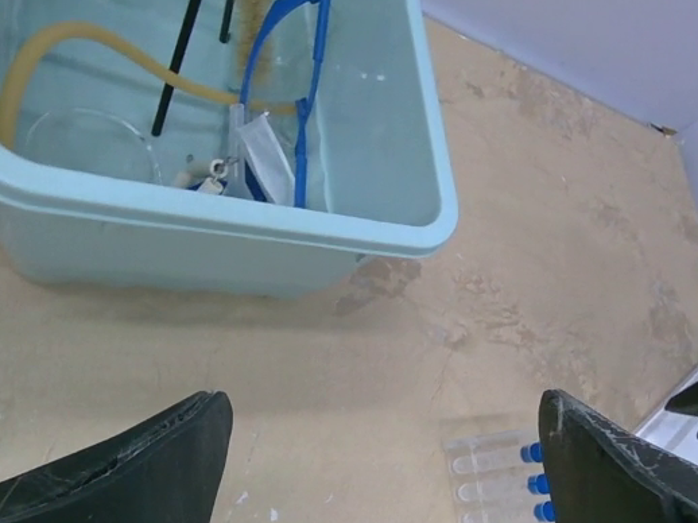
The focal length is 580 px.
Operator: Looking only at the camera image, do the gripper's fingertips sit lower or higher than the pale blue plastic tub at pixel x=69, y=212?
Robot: lower
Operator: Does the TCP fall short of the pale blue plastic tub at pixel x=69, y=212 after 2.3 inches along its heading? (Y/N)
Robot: Y
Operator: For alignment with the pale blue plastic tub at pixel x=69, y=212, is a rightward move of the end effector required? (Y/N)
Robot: N
